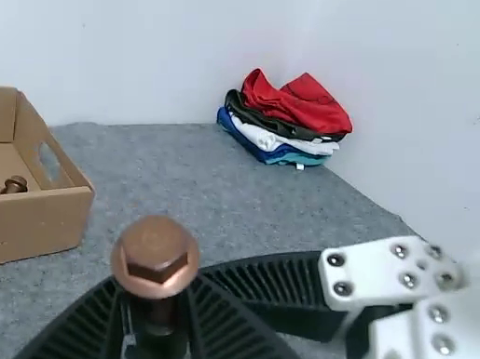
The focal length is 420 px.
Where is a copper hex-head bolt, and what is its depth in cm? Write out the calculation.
Pixel: (155, 259)
Opposite edges: (125, 288), (185, 228)
Apparent size = √((185 - 125)² + (288 - 228)²) = 85 px
Real size ≈ 1.9 cm
Distance = focal length × real size / apparent size = 420 × 1.9 / 85 = 9.4 cm
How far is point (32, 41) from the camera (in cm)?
49.0
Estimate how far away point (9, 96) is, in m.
0.454
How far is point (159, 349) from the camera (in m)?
0.127
